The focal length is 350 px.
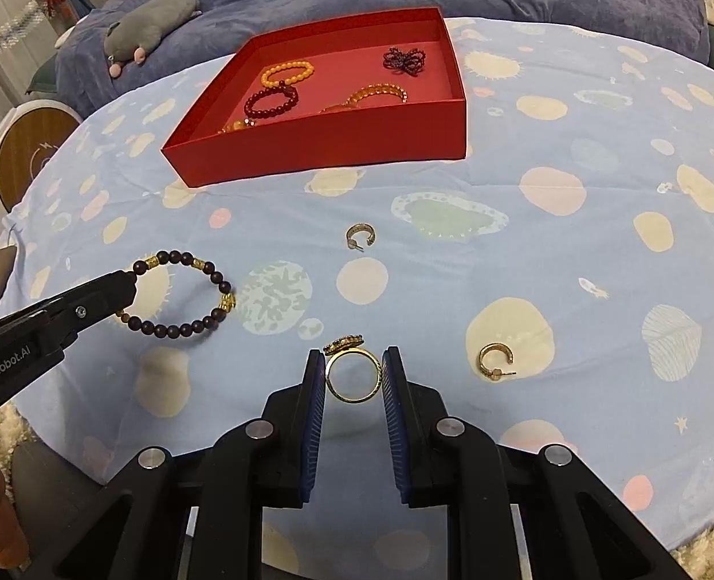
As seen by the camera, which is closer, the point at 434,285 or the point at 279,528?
the point at 279,528

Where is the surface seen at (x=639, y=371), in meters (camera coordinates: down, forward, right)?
(0.044, 0.138, 0.146)

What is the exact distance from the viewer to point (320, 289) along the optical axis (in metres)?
0.205

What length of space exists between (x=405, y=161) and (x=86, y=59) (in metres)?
1.358

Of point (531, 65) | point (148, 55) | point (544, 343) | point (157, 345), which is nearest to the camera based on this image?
point (544, 343)

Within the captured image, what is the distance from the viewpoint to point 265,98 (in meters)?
0.343

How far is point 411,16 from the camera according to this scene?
320 mm

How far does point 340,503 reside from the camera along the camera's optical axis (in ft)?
0.470

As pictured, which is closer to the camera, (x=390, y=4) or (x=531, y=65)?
(x=531, y=65)

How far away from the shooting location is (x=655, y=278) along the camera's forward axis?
15.8 centimetres

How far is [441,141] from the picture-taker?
0.727 ft

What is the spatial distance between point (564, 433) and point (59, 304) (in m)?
0.226

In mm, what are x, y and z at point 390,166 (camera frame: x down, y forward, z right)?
(-88, 243, 24)

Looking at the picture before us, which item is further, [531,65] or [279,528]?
[531,65]

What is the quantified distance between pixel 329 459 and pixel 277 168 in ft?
0.686

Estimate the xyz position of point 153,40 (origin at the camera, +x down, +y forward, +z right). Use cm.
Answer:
(-82.5, 81.9, -68.3)

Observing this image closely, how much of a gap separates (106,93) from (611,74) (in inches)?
54.90

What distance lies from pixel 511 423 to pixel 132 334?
244 mm

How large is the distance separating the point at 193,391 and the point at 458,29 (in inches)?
19.03

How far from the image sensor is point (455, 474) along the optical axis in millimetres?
66

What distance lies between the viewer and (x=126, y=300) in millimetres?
151

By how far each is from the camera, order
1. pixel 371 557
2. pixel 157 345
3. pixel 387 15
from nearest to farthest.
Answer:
1. pixel 371 557
2. pixel 157 345
3. pixel 387 15

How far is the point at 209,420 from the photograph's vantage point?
17.5 centimetres
